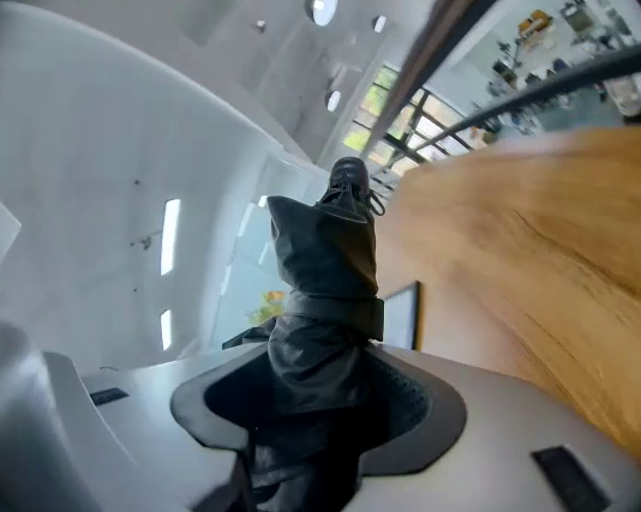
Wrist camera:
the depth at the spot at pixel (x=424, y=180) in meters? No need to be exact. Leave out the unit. 0.5
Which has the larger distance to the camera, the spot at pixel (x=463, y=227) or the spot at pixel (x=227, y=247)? spot at pixel (x=227, y=247)
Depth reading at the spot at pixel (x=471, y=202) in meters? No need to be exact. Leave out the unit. 0.3
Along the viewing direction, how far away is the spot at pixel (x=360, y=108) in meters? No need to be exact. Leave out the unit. 4.9
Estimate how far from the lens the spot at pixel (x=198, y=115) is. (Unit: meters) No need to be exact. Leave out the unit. 2.2
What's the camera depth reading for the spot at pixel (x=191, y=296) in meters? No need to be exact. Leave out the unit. 3.8
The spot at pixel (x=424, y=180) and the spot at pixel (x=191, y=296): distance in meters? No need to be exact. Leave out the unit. 4.9
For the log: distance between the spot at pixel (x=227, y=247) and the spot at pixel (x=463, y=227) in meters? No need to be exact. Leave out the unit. 3.7
